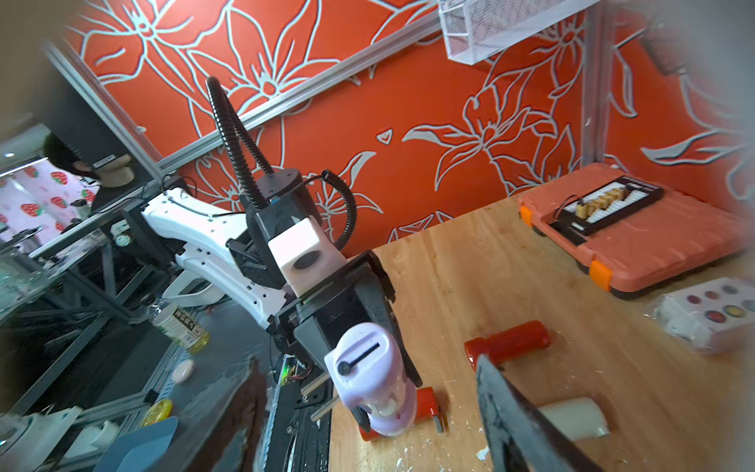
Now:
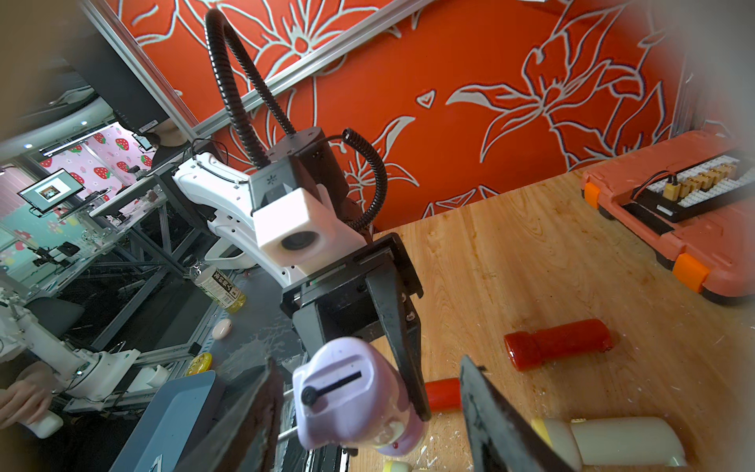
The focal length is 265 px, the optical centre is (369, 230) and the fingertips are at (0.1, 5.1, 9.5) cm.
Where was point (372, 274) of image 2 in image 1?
[359, 283]
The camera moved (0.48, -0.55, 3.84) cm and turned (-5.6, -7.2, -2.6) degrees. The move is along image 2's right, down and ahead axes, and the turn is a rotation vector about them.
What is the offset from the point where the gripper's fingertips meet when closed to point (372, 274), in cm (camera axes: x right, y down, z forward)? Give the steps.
In image 1: (359, 283)
Lens distortion: small, but non-square pixels can throw off triangulation
Depth by eye ≈ 18.3 cm
Right of the camera = (x − centre x) × depth / focal length = (372 − 369) × 18.3 / 265 = 0.2 cm
Down from the camera = (y − centre y) × depth / focal length = (274 − 230) × 18.3 / 265 = 3.0 cm
Offset = (right, down, depth) − fingertips = (0.2, 3.0, 18.3) − (0.1, 5.1, 9.5) = (0.1, -2.1, 8.8) cm
Between the fingers? no
